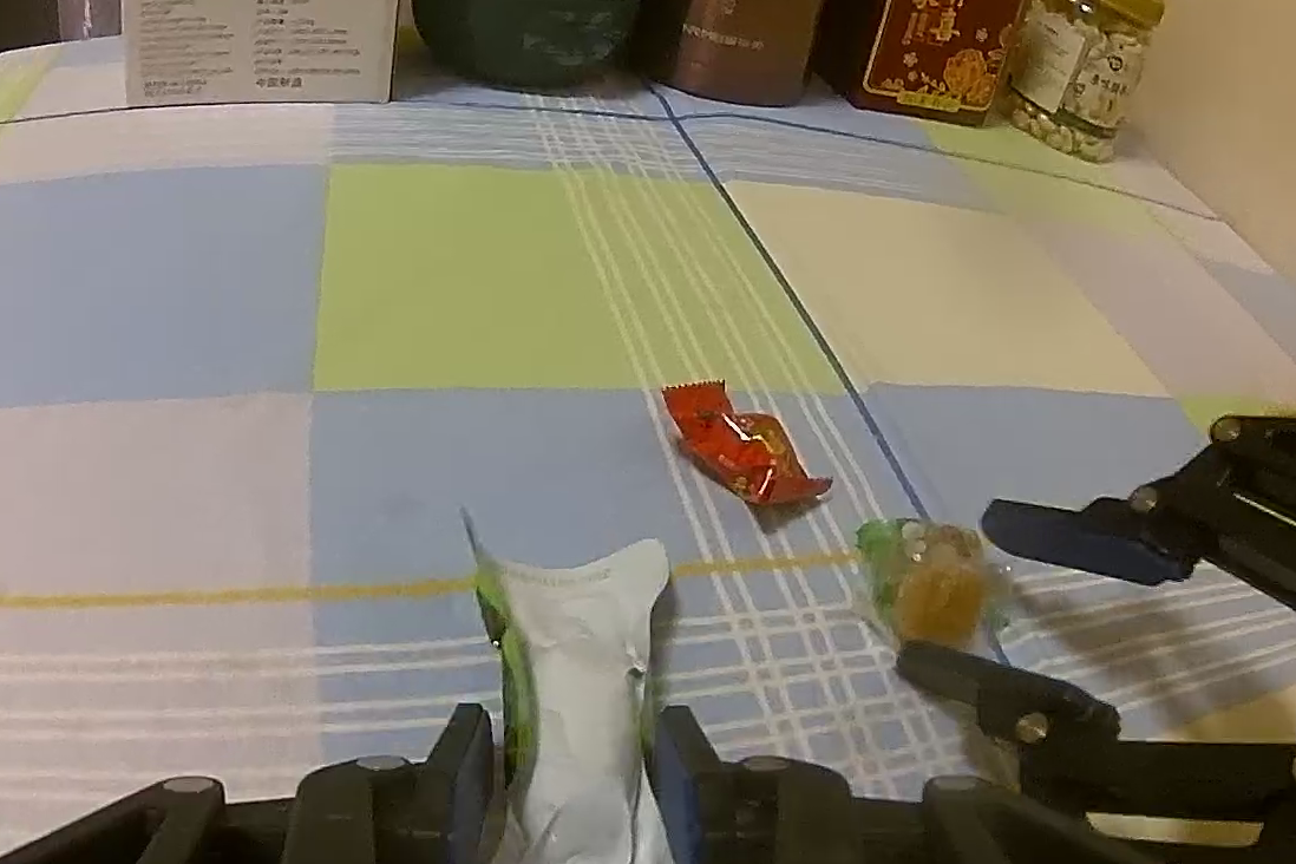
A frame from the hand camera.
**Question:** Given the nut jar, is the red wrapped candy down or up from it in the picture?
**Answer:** Down

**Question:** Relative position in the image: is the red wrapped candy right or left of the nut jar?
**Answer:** Left

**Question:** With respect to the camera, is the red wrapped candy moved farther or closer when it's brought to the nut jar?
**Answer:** Farther

